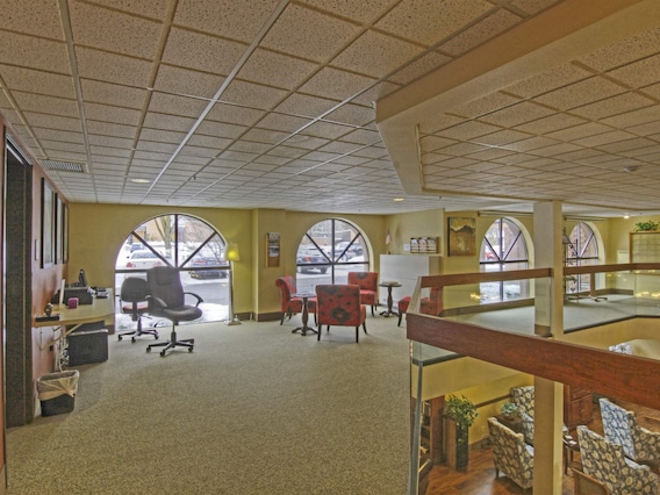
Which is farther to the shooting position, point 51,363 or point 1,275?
point 51,363

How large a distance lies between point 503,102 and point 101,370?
5.45 m

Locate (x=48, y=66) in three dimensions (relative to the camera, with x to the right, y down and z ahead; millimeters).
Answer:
(-1275, -819, 1724)

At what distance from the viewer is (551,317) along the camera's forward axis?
17.4 ft

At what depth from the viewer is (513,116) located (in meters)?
2.28

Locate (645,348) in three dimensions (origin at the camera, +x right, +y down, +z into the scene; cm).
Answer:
(698, 222, 802)

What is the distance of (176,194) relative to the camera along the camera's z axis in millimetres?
6012

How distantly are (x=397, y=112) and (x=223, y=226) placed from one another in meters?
6.89

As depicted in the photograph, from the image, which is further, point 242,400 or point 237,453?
point 242,400

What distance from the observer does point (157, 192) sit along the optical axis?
5743 millimetres

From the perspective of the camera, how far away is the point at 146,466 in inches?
109

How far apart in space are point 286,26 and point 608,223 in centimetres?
1269

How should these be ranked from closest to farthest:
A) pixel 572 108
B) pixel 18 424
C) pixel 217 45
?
1. pixel 217 45
2. pixel 572 108
3. pixel 18 424

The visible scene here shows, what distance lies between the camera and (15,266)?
3.24 m

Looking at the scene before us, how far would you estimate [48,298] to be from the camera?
4.44 metres

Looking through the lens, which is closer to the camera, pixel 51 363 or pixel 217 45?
pixel 217 45

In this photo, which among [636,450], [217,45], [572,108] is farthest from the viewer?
[636,450]

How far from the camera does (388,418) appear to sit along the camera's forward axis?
11.5 feet

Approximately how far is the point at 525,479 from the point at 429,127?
5.55 metres

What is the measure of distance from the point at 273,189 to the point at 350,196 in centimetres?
138

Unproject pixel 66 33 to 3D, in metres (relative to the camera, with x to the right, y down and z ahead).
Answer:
(-1.00, -0.81, 1.44)

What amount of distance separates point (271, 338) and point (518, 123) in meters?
5.36

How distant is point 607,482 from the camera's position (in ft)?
17.3
